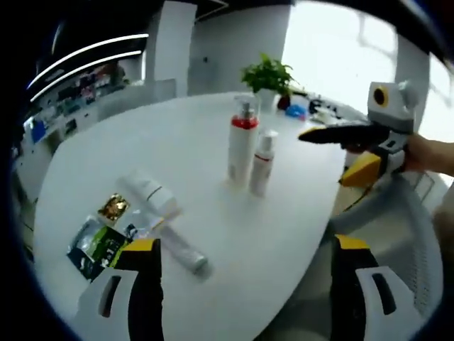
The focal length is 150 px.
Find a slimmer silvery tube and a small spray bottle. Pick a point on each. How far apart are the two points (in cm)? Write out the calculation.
Slimmer silvery tube: at (186, 253), depth ≈ 15.5 cm
Small spray bottle: at (262, 163), depth ≈ 24.0 cm
Gap across the image ≈ 15.0 cm
Depth gap = 24.0 - 15.5 = 8.5 cm
Total distance = √(gap across the image² + depth gap²) = √(15.0² + 8.5²) = 17.2 cm
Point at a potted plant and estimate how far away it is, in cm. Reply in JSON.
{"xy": [269, 77], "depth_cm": 77.6}
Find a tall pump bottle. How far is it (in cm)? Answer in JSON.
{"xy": [242, 145], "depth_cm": 24.7}
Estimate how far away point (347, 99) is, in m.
1.47
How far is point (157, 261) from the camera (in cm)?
7.5
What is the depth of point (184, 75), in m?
2.21
